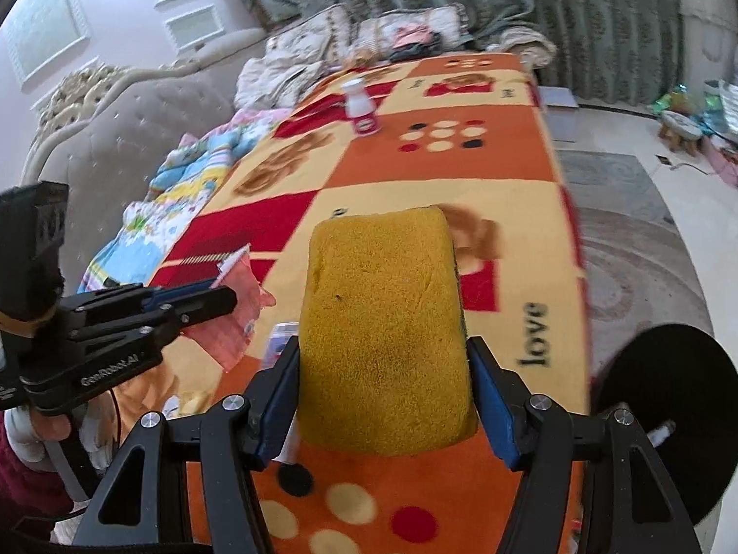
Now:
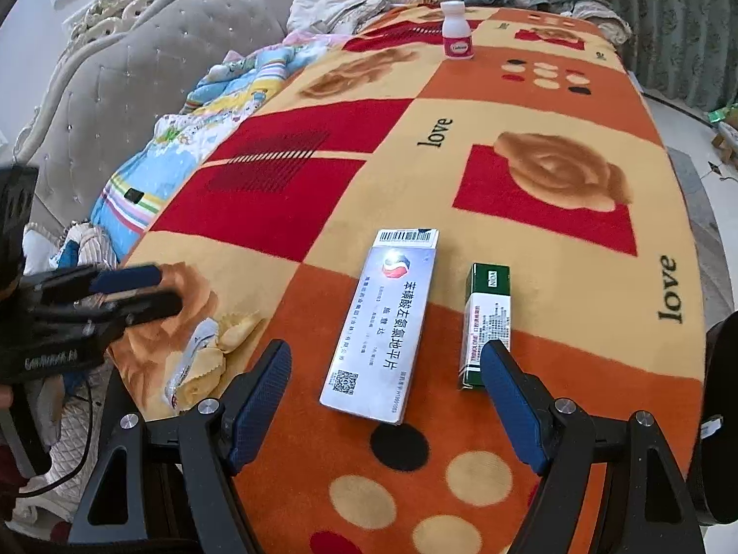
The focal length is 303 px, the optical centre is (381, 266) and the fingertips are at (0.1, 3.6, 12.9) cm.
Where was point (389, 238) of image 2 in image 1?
[286, 330]
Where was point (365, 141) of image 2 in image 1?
[278, 239]
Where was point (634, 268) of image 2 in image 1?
[495, 324]
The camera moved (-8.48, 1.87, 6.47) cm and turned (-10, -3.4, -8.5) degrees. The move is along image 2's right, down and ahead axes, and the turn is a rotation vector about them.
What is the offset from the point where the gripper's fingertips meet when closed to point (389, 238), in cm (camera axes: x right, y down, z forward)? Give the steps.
In image 1: (286, 330)
Lens distortion: too large to triangulate
Estimated depth: about 20.7 cm
Right of the camera = (x - centre x) * depth / focal length = (389 - 381) * 20.7 / 303 = 0.5 cm
Down from the camera = (y - centre y) * depth / focal length = (238 - 266) * 20.7 / 303 = -1.9 cm
From the fingertips = (right, down, depth) - fingertips = (0.5, -1.9, 20.7) - (0.1, 3.6, 12.9) = (0.4, -5.5, 7.8) cm
If I closed now, would that point be between the fingertips? no
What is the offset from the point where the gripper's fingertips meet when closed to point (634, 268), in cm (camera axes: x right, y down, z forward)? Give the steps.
In image 1: (495, 324)
Lens distortion: too large to triangulate
Estimated depth: about 16.3 cm
Right of the camera: about 18.4 cm
Down from the camera: about 0.2 cm
From the fingertips = (right, down, depth) - fingertips = (18.4, 0.2, 16.3) - (0.1, 3.6, 12.9) = (18.3, -3.4, 3.4) cm
If I closed now, would that point be between the fingertips? no
